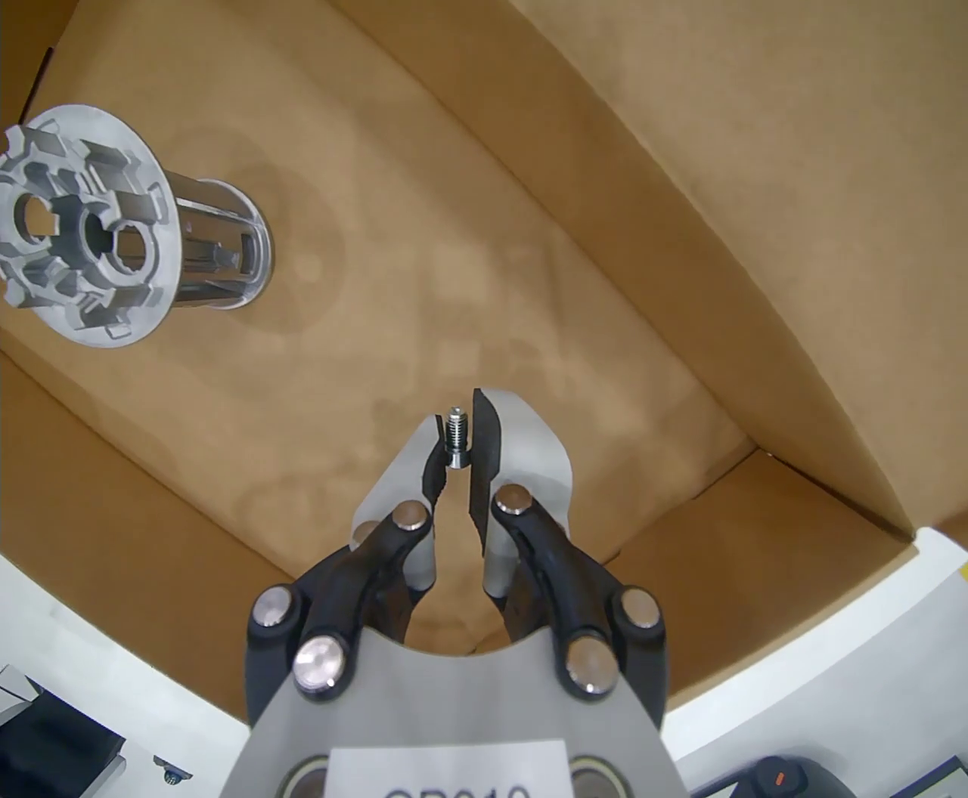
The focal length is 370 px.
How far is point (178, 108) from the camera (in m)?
0.119
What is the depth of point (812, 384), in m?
0.073
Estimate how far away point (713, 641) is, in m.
0.109
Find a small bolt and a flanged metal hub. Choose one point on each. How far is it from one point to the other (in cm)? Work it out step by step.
Small bolt: at (457, 437), depth ≈ 11.4 cm
Flanged metal hub: at (113, 233), depth ≈ 8.2 cm
Gap in the image plane ≈ 9.7 cm
Depth gap = 11.4 - 8.2 = 3.2 cm
Total distance = sqrt(gap in the image plane^2 + depth gap^2) = sqrt(9.7^2 + 3.2^2) = 10.2 cm
